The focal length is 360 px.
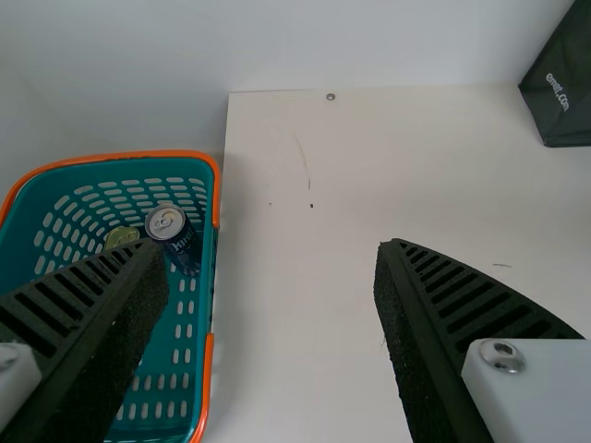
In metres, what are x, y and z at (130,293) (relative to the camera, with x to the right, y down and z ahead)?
(-0.042, 0.020, 0.091)

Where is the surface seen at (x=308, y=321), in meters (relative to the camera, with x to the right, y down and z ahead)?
(0.016, 0.127, 0.433)

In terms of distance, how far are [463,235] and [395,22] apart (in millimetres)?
313

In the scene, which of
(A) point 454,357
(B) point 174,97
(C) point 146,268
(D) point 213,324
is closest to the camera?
(A) point 454,357

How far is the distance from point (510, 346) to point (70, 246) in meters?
0.602

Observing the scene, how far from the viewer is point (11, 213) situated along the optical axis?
0.445 m

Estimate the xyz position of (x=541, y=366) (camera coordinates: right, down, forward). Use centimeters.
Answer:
(4.3, 2.7, 6.3)

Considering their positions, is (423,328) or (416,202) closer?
(423,328)

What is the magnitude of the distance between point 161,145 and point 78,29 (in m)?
0.249

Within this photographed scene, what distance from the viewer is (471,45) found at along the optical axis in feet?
1.773

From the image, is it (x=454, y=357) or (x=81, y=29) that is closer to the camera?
(x=454, y=357)

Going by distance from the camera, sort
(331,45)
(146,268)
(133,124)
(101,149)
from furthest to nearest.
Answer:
1. (101,149)
2. (133,124)
3. (331,45)
4. (146,268)

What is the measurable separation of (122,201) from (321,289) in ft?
1.156

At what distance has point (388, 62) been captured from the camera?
0.563 metres

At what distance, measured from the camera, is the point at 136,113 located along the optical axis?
2.104 feet

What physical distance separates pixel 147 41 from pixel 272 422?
20.99 inches

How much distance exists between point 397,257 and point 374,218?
0.395m

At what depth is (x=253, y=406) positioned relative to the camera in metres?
0.393

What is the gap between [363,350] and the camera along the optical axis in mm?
417

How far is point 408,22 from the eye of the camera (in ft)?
1.661

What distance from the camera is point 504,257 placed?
463 millimetres

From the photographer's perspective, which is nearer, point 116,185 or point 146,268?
point 146,268

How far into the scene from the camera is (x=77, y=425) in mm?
68
